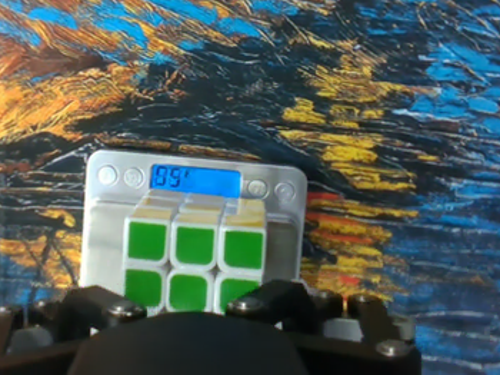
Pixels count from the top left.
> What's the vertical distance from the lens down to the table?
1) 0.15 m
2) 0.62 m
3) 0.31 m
3) 0.31 m
